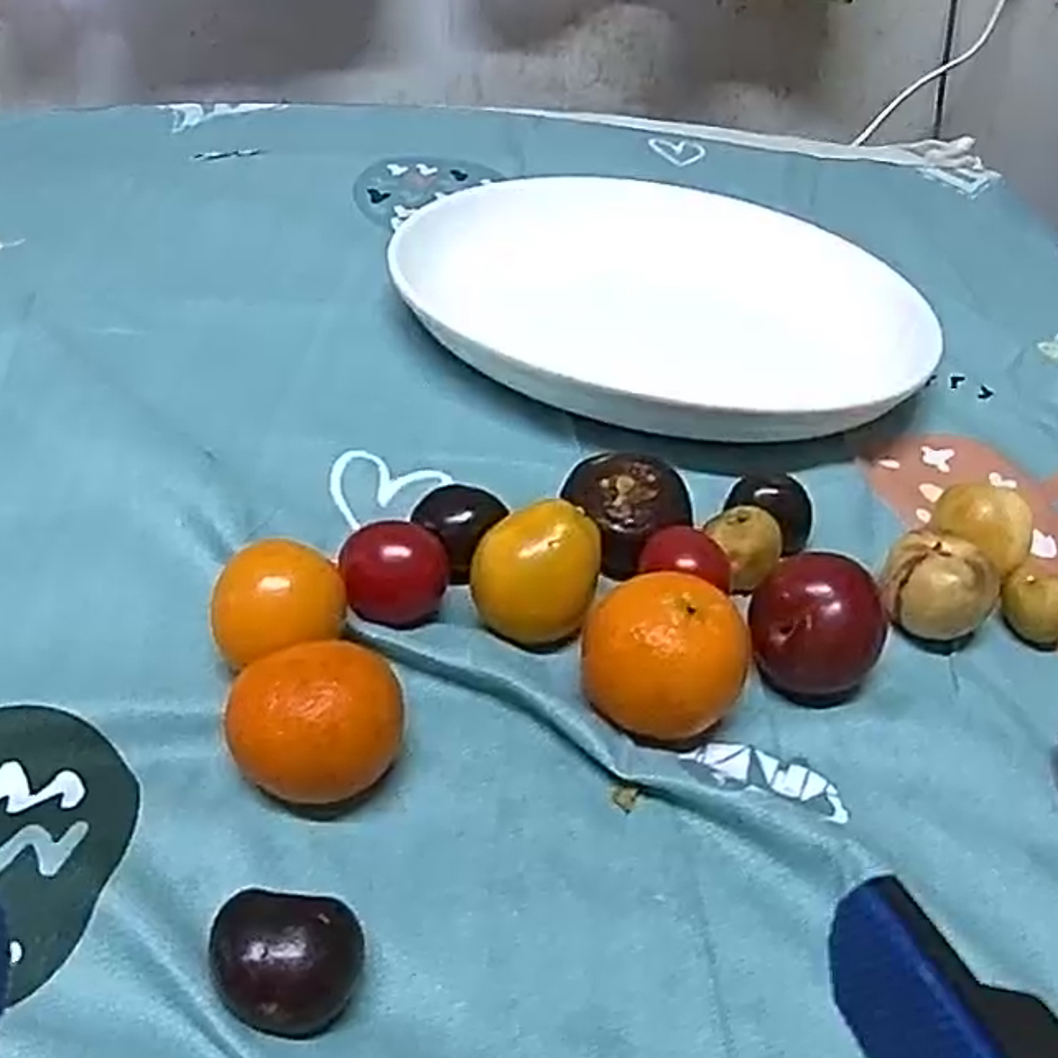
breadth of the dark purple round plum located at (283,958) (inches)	1.2
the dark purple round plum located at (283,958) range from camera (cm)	19.5
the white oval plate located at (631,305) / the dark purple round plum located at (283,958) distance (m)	0.368
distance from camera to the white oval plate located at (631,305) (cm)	46.5
